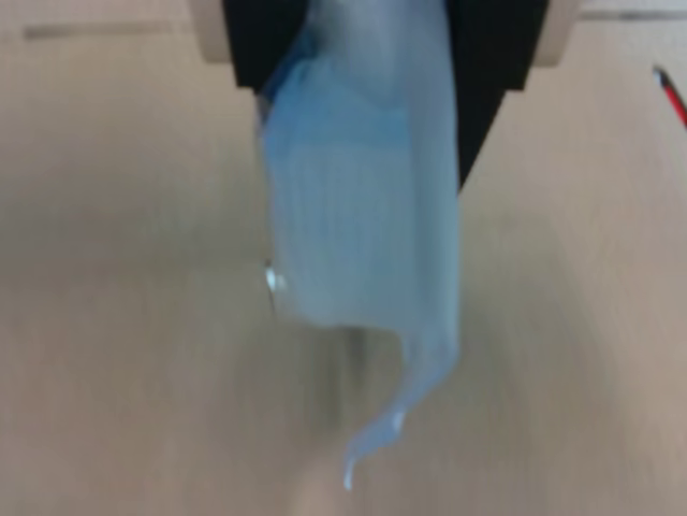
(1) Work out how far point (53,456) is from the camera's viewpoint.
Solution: Approximately 13.5 cm.
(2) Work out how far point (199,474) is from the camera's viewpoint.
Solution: Approximately 13.8 cm.
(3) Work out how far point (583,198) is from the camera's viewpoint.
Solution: Approximately 18.9 cm.
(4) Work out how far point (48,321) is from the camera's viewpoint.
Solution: Approximately 14.9 cm.
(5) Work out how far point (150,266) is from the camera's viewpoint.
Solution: Approximately 15.7 cm.
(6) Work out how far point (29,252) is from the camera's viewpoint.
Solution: Approximately 15.6 cm.
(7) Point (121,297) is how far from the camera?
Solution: Approximately 15.3 cm.
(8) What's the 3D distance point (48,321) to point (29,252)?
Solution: Approximately 1.9 cm.
